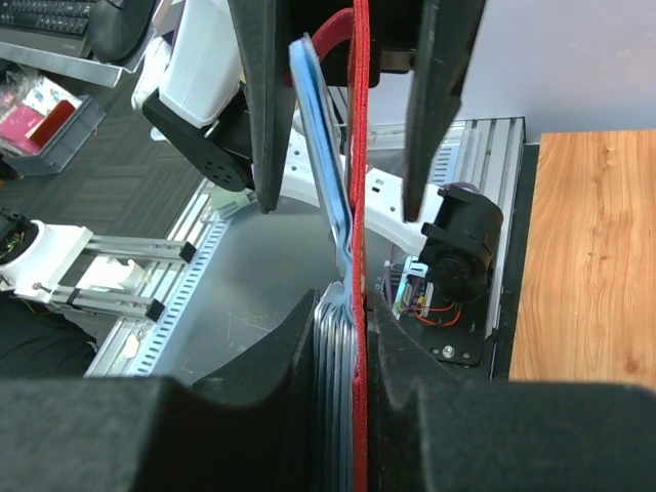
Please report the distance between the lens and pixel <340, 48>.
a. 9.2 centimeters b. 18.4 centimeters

b

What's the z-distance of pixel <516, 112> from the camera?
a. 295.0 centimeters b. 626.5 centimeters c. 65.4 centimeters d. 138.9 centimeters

c

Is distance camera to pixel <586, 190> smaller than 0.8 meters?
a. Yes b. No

a

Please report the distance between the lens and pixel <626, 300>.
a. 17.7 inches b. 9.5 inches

a

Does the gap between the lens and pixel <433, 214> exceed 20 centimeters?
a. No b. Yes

b

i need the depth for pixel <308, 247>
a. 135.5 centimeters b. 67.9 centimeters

b

